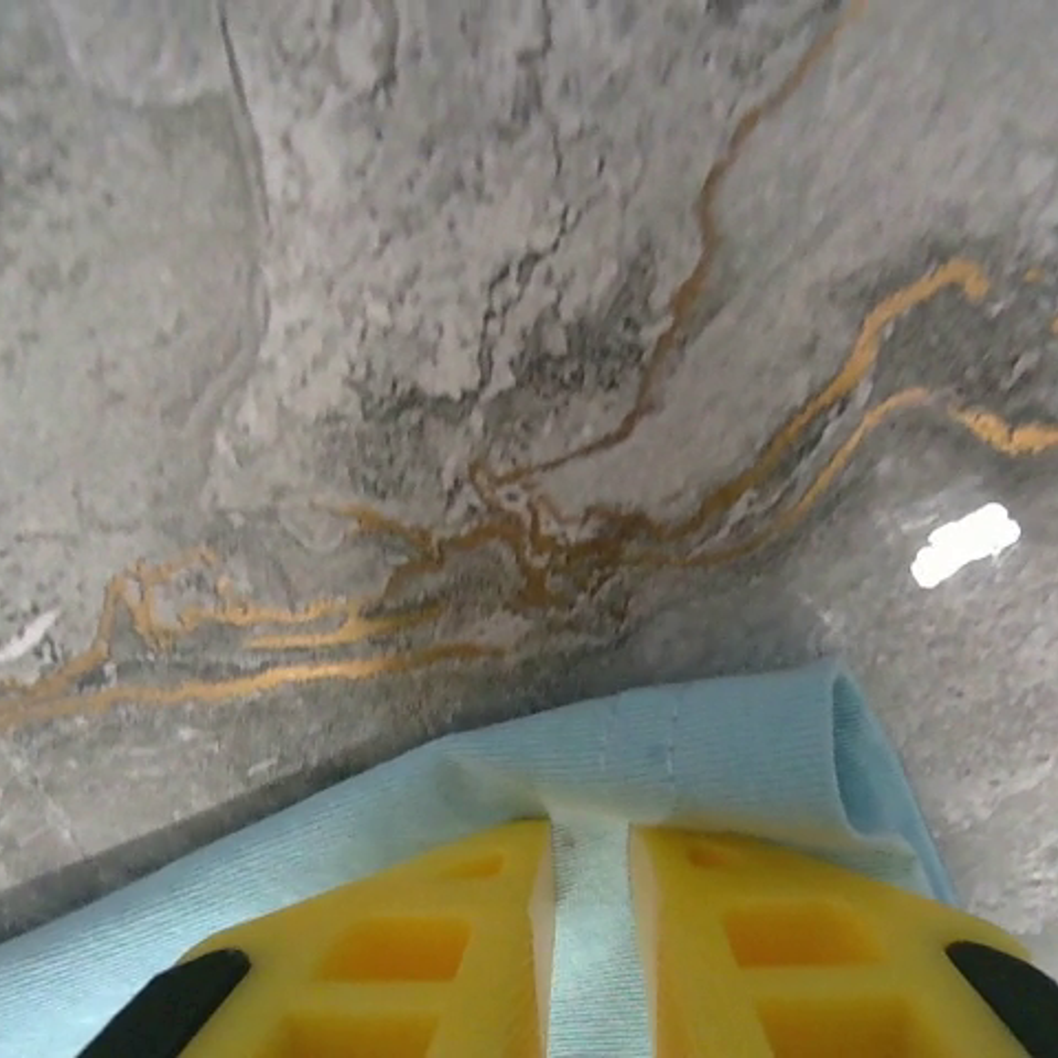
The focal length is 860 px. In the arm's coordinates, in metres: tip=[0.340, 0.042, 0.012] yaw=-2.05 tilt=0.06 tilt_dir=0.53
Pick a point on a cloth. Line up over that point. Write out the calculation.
Cloth: pixel (785, 759)
Where the gripper would land: (599, 855)
Offset right in the image ~ 0.017 m
Offset up in the image ~ 0.022 m
Image right, in the arm's axes = (cos(yaw), sin(yaw)) = (cos(-2.05), sin(-2.05)) = (-0.461, -0.887)
Image up, in the arm's axes = (-sin(yaw), cos(yaw)) = (0.887, -0.461)
Move = offset right * image right + offset up * image up = 0.017 * (-0.461, -0.887) + 0.022 * (0.887, -0.461) = (0.012, -0.025) m
Goal = tip + move = (0.340, 0.042) + (0.012, -0.025) = (0.352, 0.017) m
Distance to move = sqrt(0.012**2 + (-0.025)**2) = 0.028 m
Already lined up (within 0.02 m)? 0.028 >= 0.02, so no
